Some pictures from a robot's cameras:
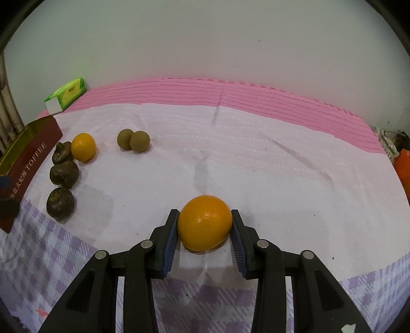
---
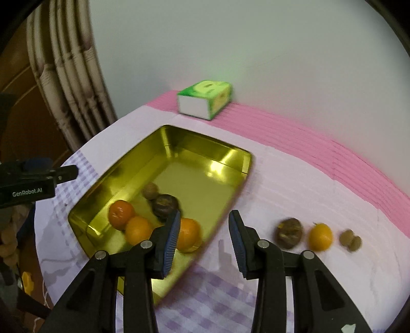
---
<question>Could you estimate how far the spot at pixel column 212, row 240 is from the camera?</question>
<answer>approx. 7.3 in</answer>
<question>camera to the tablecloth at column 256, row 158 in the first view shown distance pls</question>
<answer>approx. 6.7 in</answer>
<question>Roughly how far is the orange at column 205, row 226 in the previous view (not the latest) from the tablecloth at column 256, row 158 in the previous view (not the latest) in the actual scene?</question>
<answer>approx. 4.3 in</answer>
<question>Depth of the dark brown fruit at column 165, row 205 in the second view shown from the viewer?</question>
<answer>approx. 7.7 in</answer>
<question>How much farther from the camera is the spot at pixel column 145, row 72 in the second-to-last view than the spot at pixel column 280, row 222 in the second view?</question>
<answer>5.7 in</answer>
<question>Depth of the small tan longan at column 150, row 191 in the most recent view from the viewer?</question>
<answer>approx. 8.6 in</answer>
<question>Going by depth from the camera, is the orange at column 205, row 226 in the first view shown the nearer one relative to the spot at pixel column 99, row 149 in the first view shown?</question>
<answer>yes</answer>
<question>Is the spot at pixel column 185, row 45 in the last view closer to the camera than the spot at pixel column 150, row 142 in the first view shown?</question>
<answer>no</answer>
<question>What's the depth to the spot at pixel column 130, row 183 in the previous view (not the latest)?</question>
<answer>approx. 5.8 in</answer>
